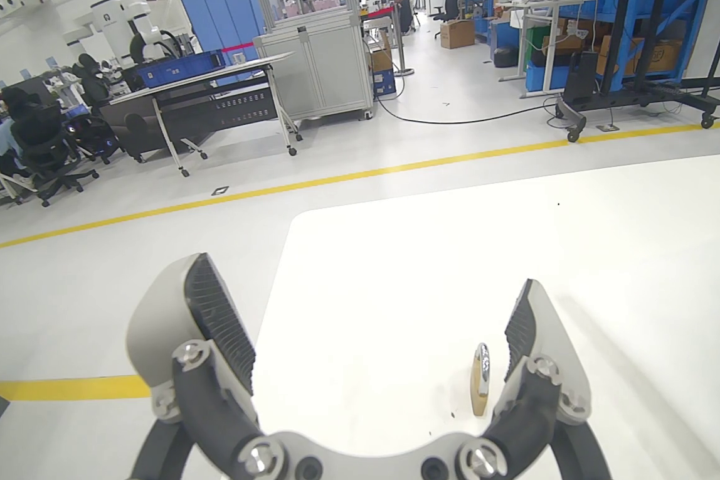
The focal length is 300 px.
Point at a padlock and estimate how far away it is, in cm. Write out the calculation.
Location: (481, 379)
Edge pixels: (478, 416), (482, 343)
Span in pixels = √((482 − 478)² + (416 − 343)²) = 73 px
True span ≈ 6.4 cm
Depth = focal length × true span / span in pixels = 300 × 6.4 / 73 = 26.3 cm
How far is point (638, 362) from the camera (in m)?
0.261
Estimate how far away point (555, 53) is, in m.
2.510
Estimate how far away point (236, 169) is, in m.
2.607
